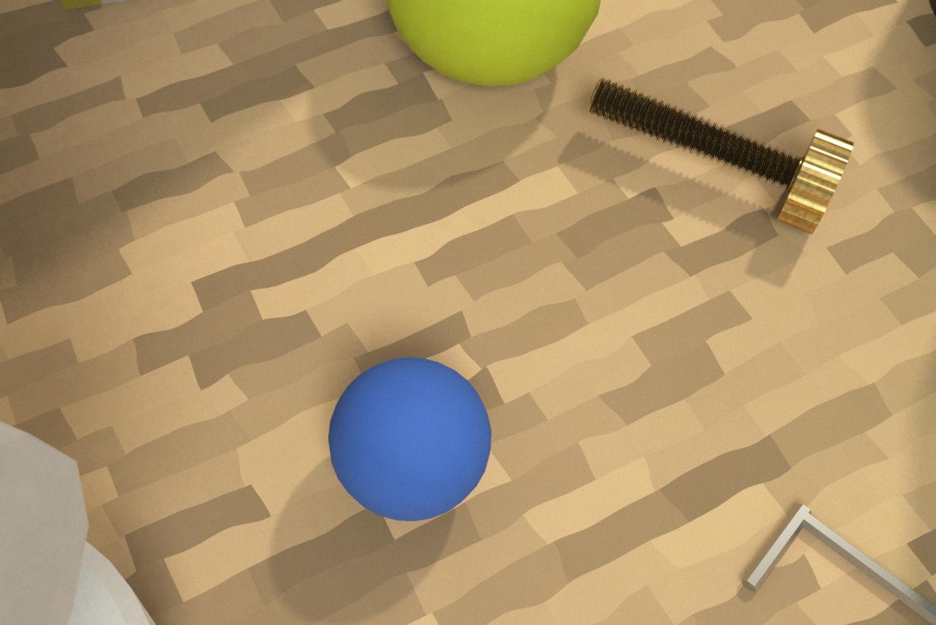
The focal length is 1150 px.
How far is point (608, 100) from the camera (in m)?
0.343
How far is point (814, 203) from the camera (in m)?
0.324
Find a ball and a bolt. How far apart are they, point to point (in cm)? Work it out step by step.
Ball: at (409, 439), depth ≈ 26.2 cm
Bolt: at (799, 176), depth ≈ 32.3 cm
Gap across the image ≈ 12.6 cm
Depth gap = 32.3 - 26.2 = 6.1 cm
Total distance = √(gap across the image² + depth gap²) = √(12.6² + 6.1²) = 14.0 cm
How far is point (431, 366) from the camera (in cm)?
27.5
